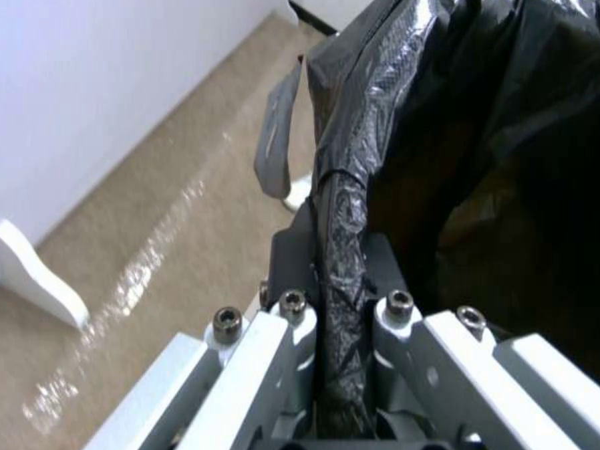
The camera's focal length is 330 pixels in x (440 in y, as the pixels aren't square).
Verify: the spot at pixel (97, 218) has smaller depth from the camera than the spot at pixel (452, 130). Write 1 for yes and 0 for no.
0
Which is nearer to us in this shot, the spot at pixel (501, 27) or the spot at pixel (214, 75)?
the spot at pixel (501, 27)
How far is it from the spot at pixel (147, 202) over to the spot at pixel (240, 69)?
66.4 cm
